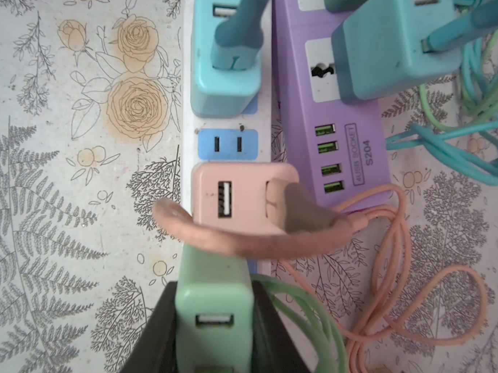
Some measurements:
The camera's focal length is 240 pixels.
gripper tip distance to the green plug	1.7 cm
the pink adapter offset from gripper (L/R)	1.2 cm to the right
the white power strip from gripper fingertips	7.4 cm
axial distance tip to the pink adapter	1.6 cm
